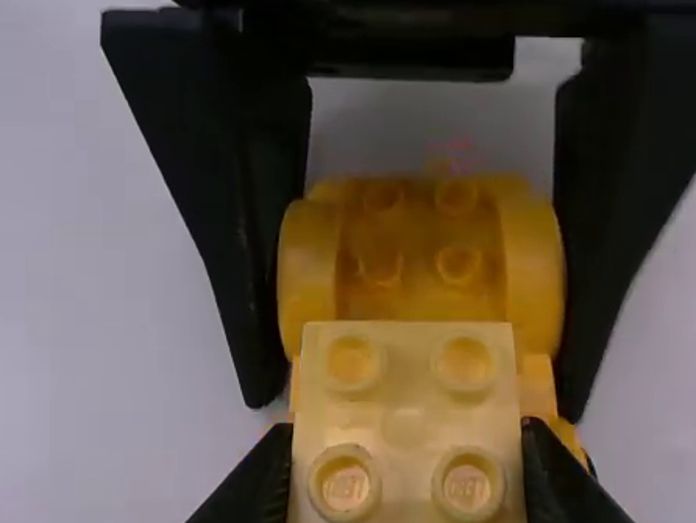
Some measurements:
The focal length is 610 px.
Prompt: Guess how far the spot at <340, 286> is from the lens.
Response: 11 centimeters

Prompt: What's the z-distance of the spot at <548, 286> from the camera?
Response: 11 centimeters

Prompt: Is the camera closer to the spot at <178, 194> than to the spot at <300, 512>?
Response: No

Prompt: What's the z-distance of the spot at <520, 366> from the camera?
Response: 11 centimeters

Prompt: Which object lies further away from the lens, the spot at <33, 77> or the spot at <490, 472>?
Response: The spot at <33, 77>

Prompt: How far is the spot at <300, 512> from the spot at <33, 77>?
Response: 17 centimeters

